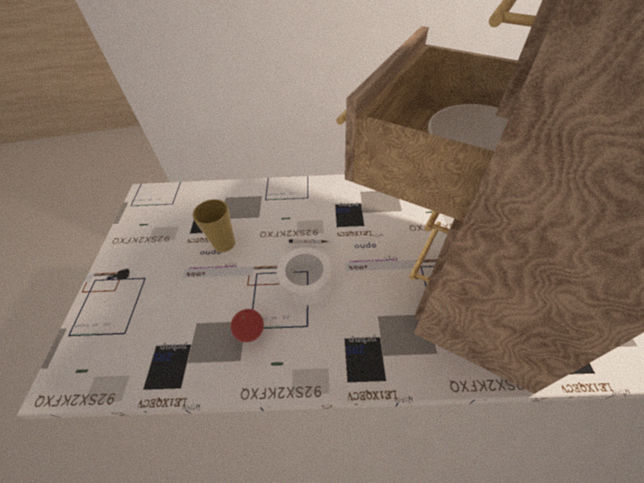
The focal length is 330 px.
Prompt: Distance of the spot at (613,248) from the lens?
Response: 11.8 inches

Prompt: In the actual world, the spot at (422,475) is how far from the cup seen at (218,229)?
Response: 46.4 inches

Prompt: Along the viewing direction, how far away is the spot at (422,475)?
Response: 47.3 inches

Prompt: How far does the camera sit from the cup seen at (218,229)?
Response: 26.6 inches

Prompt: Distance between the spot at (477,362) and the spot at (613,248) please
Response: 12.9 inches

